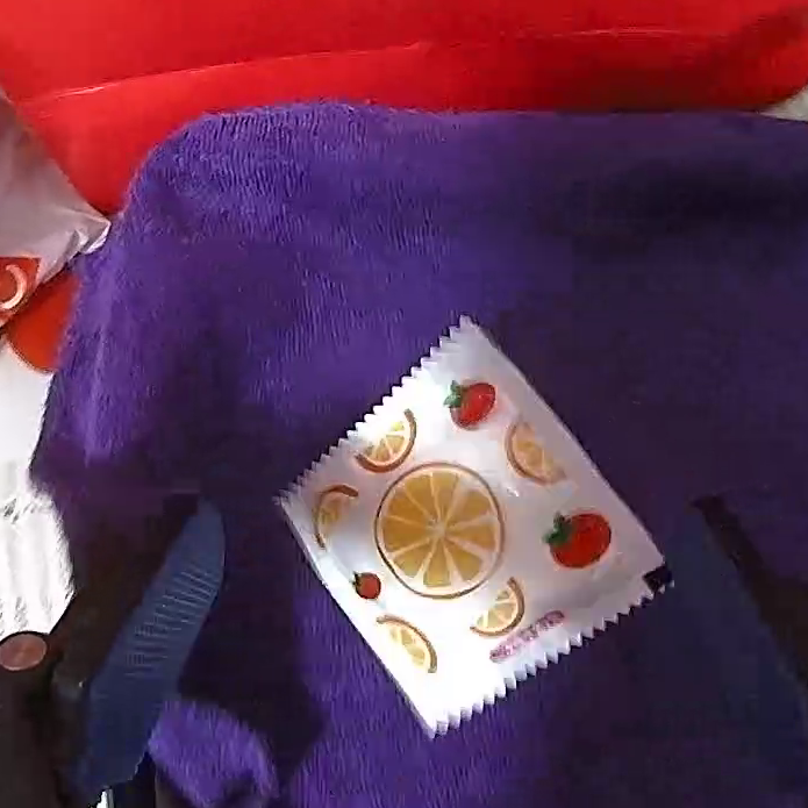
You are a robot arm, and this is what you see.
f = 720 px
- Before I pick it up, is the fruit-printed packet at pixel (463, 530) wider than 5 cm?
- Yes
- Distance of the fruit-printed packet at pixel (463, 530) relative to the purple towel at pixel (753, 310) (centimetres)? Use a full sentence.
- Taking depth into account, the purple towel at pixel (753, 310) and the fruit-printed packet at pixel (463, 530) are 9.4 cm apart.
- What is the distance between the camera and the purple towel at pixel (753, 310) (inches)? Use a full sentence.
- Seen from the camera, the purple towel at pixel (753, 310) lies at a depth of 6.9 in.
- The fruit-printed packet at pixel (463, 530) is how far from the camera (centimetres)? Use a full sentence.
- In camera coordinates, the fruit-printed packet at pixel (463, 530) has a depth of 15.3 cm.
